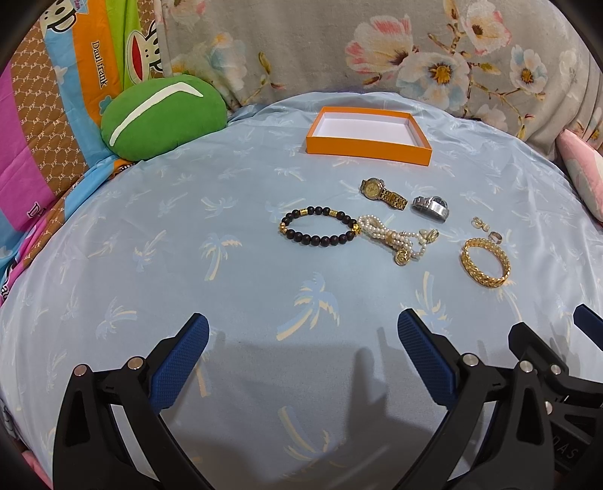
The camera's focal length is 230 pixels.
How far is point column 341, row 344 from point column 384, row 173 (inches)? 9.8 inches
Report the depth value at point column 265, row 109. (Unit: inches) 22.1 inches
Give me the depth of point column 384, row 173. (Unit: inches) 11.8 inches
ok so point column 181, row 173 and point column 402, row 78, which one is further away from the camera in this shot point column 402, row 78
Can you estimate how far point column 402, row 78 is from point column 181, row 173 (inches)? 22.8 inches
